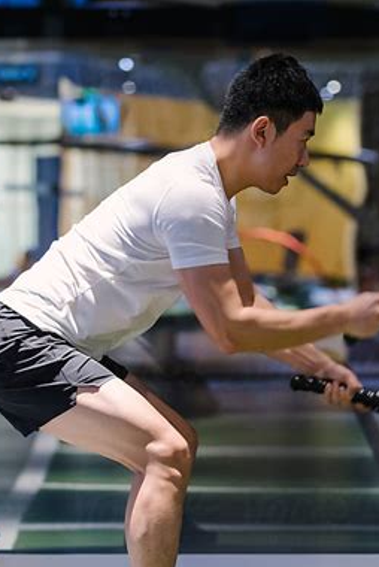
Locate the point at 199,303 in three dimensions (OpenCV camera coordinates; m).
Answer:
(0.02, 0.05, 4.04)

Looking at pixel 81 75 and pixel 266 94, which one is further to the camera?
pixel 81 75

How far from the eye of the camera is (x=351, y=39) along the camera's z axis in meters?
6.04

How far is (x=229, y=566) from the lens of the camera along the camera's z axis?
17.2 ft

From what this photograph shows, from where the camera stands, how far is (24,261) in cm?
589

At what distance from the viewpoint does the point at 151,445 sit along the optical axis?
4.13m

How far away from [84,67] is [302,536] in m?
1.77

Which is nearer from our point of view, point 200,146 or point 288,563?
point 200,146

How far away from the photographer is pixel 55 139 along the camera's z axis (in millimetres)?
6007

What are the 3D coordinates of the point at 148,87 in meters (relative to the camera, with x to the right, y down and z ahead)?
(-0.14, -0.68, 5.92)

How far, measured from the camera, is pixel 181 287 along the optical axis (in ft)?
13.6

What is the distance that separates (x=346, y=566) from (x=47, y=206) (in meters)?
1.68

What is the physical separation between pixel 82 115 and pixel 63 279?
1.81 m

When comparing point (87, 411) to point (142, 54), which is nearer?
point (87, 411)

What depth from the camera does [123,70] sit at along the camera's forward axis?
19.3 ft

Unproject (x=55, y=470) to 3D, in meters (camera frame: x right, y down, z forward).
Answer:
(-0.46, 0.64, 5.87)

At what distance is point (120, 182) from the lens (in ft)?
19.4

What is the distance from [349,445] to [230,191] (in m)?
1.99

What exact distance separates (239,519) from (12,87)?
167 centimetres

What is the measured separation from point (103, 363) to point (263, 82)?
3.00 ft

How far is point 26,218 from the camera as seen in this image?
593cm
